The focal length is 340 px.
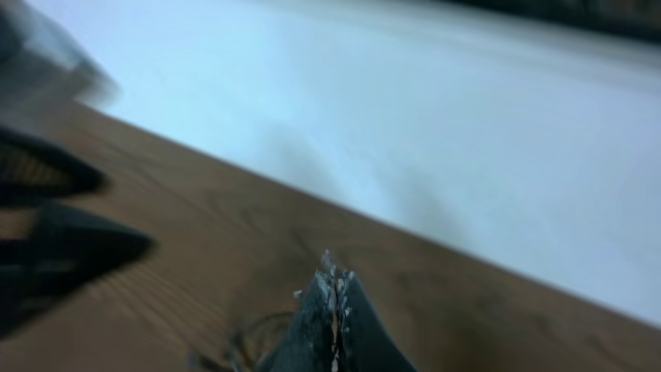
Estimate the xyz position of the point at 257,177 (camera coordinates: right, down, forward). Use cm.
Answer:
(-14.7, -1.5, 70.9)

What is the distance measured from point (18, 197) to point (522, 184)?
1.826 feet

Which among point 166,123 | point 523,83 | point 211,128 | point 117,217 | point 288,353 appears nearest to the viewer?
point 288,353

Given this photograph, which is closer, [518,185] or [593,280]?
[518,185]

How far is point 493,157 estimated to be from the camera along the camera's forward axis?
0.486m

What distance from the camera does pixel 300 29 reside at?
486 millimetres

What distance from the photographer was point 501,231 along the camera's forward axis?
56.1 cm

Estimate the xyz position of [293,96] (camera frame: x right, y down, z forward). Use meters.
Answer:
(-0.056, -0.148, 0.563)

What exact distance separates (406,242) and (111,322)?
487 millimetres

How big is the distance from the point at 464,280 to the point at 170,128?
68.6 cm

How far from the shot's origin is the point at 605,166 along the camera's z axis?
0.430 m

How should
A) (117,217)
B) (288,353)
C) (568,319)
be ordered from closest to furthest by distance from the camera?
(288,353), (568,319), (117,217)

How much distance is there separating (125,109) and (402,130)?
2.160 feet

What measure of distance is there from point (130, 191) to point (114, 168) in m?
0.086

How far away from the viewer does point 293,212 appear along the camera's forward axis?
64.8 cm

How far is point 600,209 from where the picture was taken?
1.529ft

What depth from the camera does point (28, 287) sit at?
0.142 metres

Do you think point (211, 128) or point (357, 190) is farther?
point (211, 128)

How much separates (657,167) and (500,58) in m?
0.235

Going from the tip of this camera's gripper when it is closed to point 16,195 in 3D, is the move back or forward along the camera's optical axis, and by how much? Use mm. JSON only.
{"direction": "forward", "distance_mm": 103}

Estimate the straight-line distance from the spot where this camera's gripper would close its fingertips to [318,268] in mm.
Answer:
485

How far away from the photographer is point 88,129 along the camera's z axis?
0.774 metres

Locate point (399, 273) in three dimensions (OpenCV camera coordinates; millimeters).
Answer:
(123, 152, 572)

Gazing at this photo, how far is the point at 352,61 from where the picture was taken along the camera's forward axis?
0.483m

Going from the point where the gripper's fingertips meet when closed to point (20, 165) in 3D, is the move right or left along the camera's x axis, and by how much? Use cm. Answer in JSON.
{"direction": "left", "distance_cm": 17.8}

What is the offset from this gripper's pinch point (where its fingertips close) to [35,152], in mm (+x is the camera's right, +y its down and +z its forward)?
(-171, -54, 100)

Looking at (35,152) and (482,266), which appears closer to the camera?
(35,152)
